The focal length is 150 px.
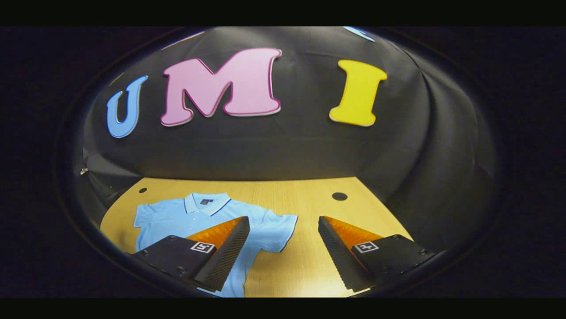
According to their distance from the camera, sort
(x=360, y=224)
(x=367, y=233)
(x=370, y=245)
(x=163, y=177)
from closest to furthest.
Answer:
(x=370, y=245), (x=367, y=233), (x=360, y=224), (x=163, y=177)

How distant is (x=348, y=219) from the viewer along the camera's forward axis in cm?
38.8

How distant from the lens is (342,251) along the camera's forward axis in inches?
3.07

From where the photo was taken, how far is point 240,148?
47.9cm

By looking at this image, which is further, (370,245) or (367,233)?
(367,233)

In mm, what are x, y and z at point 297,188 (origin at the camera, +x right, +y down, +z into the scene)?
(56, 120, 564)

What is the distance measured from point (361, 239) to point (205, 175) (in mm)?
601

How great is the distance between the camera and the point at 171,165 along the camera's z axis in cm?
49.4

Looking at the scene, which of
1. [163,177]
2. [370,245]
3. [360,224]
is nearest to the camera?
[370,245]

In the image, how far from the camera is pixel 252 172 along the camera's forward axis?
55.3cm

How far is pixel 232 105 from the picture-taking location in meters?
0.373

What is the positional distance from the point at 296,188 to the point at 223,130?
1.241 feet

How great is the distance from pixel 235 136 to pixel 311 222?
40.1 cm

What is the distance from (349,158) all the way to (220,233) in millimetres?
577

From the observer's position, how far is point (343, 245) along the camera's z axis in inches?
3.38

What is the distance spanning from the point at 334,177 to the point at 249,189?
0.381 meters

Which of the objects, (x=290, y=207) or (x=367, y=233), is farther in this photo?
(x=290, y=207)

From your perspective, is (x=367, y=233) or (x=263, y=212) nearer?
(x=367, y=233)

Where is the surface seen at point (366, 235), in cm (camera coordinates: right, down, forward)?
(7.4, 7.3, 9.3)

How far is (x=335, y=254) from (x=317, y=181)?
531 millimetres

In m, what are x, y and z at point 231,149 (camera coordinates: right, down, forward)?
(-0.186, -0.055, 0.479)

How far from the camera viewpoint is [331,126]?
45.9 cm

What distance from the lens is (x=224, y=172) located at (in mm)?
538
